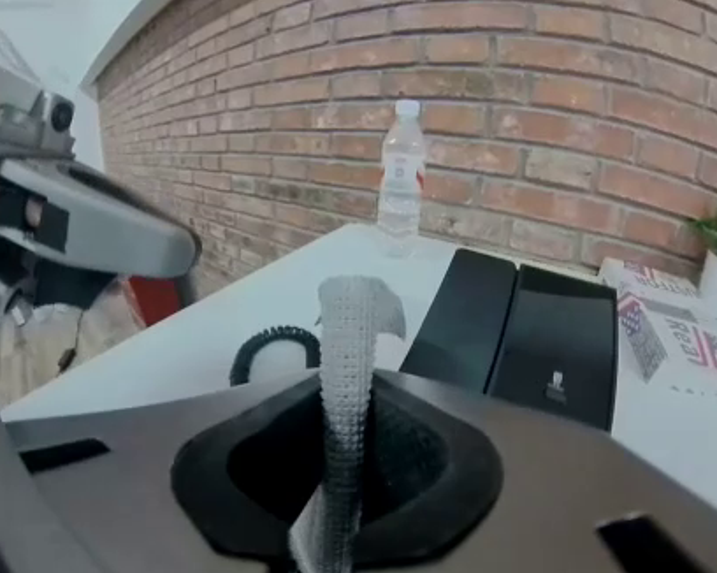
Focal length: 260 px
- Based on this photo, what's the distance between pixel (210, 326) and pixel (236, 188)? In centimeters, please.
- 59.4 centimeters
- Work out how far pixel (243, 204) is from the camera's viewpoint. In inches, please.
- 28.2 inches
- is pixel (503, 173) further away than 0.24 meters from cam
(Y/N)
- Y
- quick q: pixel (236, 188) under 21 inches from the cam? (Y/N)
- N
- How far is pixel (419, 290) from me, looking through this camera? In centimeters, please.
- 33.7 centimeters
